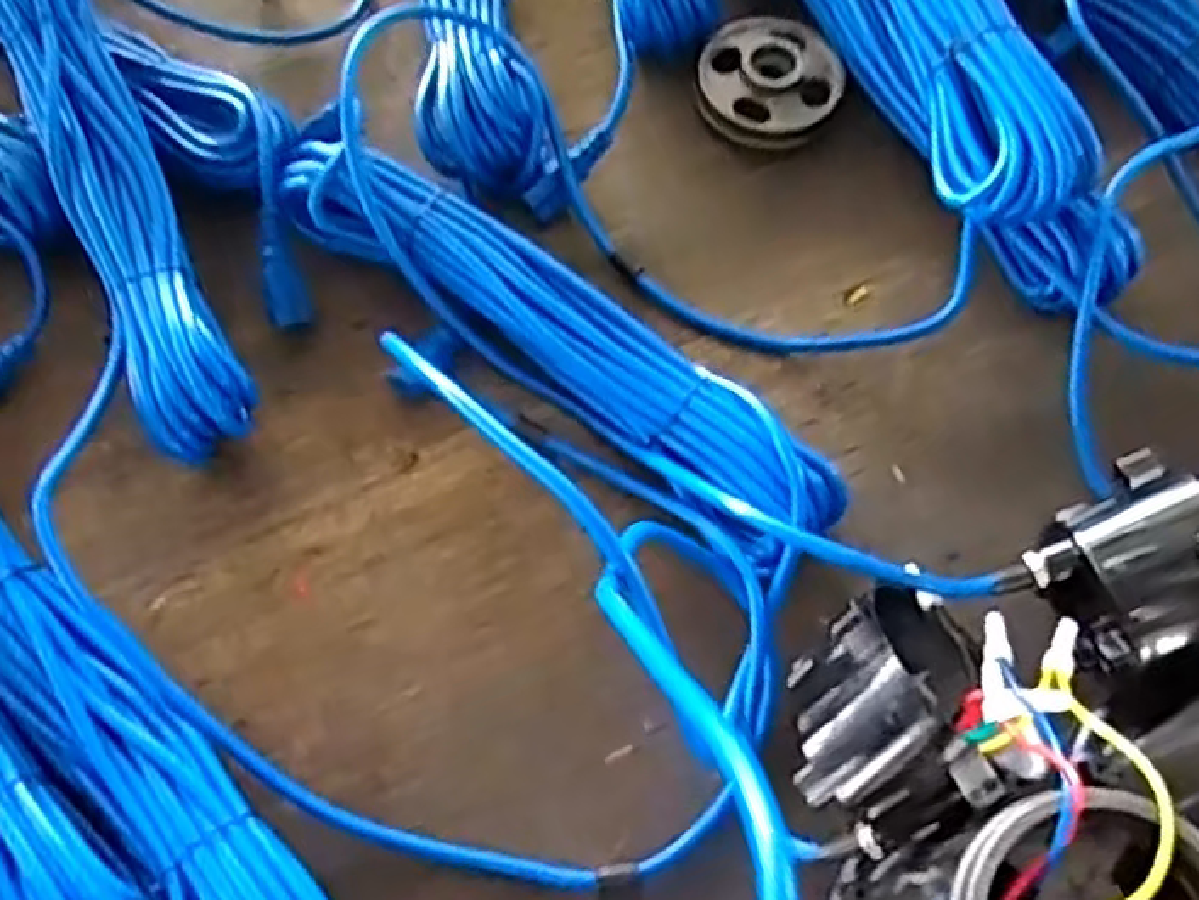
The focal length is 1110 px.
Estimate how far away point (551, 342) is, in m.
0.558
